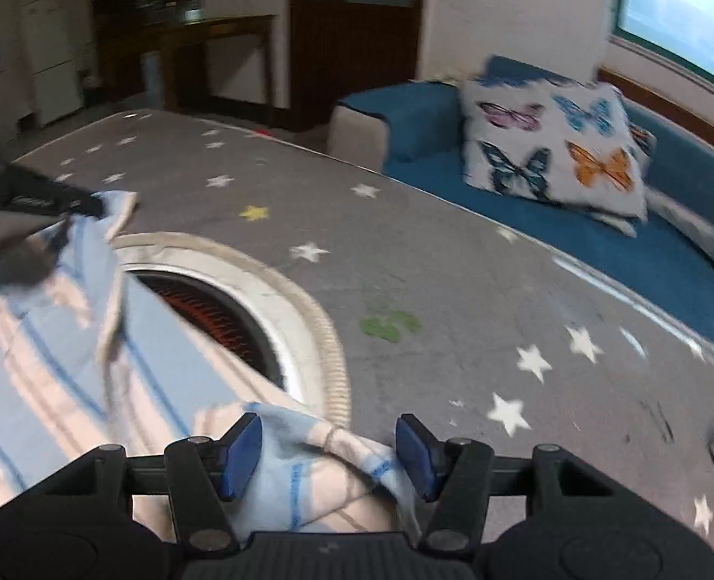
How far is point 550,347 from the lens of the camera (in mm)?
234

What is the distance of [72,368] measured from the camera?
0.578 ft

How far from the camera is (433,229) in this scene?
0.324 metres

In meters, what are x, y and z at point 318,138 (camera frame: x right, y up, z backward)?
(-0.212, 0.889, -2.239)

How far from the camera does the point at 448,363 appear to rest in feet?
0.716

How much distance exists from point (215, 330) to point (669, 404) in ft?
0.981

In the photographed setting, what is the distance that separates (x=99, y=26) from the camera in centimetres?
302.0

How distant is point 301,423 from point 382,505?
45 millimetres

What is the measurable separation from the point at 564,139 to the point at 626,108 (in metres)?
0.400

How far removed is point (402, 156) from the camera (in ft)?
3.741

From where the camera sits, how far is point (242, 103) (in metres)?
2.460

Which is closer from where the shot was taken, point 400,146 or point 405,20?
point 400,146

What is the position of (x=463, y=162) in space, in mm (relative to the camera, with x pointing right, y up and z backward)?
(331, 394, -1175)

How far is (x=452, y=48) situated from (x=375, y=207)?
5.260 feet

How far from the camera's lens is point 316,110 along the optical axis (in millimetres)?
2332

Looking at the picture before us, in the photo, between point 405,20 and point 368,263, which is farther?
point 405,20

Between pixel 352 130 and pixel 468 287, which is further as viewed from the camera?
pixel 352 130

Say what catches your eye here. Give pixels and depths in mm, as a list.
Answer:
- grey star-patterned table [464,296]: 263 mm
- garment [318,465]: 140 mm
